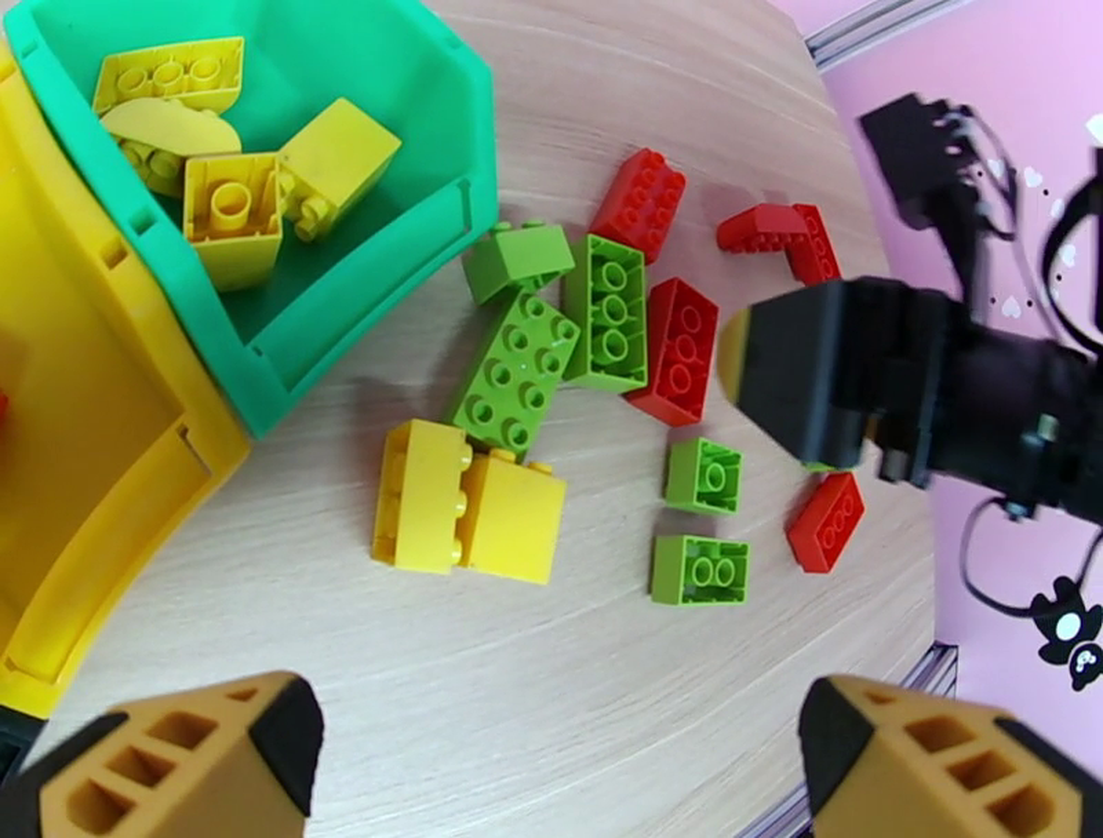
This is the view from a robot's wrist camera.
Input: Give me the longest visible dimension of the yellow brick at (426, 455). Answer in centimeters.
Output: about 4.7 cm
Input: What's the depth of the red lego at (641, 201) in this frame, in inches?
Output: about 10.4 in
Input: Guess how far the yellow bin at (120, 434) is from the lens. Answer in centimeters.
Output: about 15.1 cm
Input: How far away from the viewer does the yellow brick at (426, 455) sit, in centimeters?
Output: about 18.4 cm
